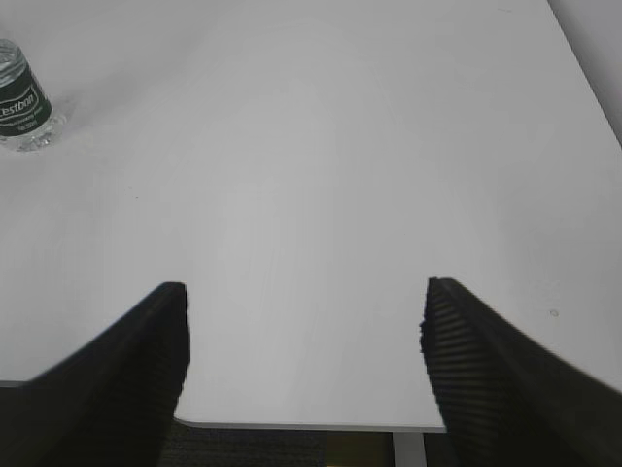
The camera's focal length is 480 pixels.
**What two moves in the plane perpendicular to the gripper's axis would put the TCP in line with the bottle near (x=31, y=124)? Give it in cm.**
25.0 left and 3.4 down

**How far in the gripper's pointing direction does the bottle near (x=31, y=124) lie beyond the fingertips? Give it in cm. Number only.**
34.8

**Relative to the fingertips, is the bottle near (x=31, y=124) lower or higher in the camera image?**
higher

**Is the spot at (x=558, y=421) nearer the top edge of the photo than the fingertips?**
no

